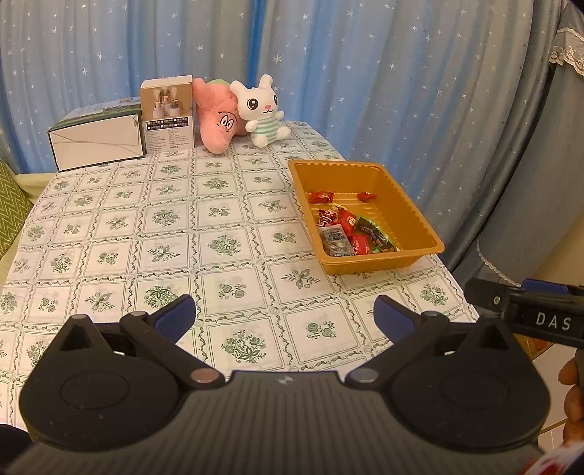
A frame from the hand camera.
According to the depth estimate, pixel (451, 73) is 77.6 cm from the camera.
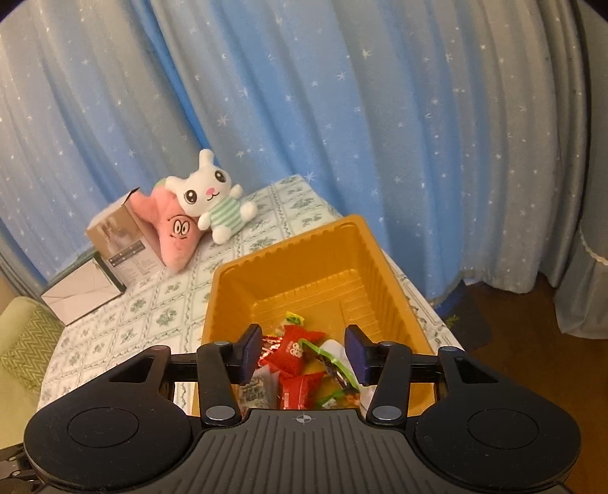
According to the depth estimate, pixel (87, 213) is 80.9 cm from the camera.
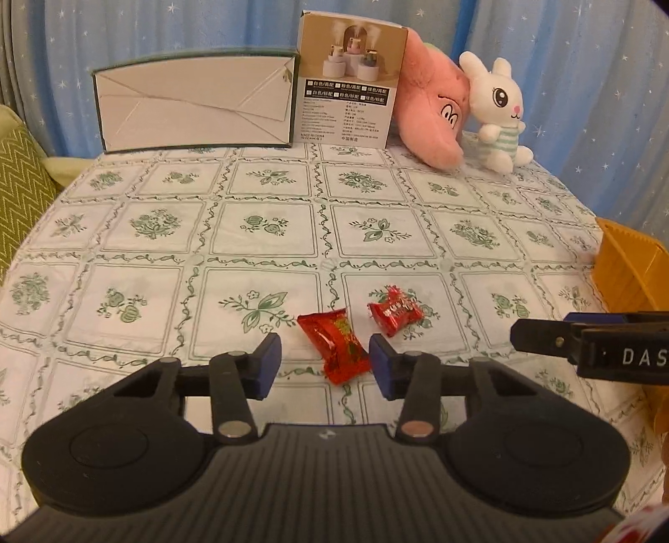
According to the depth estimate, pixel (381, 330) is 19.4 cm from the camera.
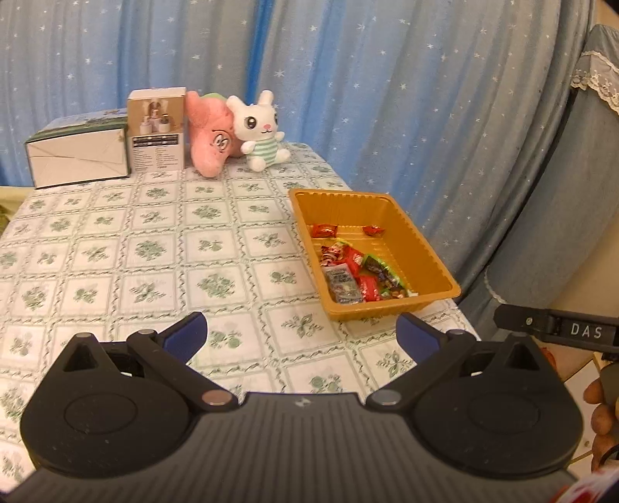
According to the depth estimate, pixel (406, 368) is 33.8 cm from the camera.
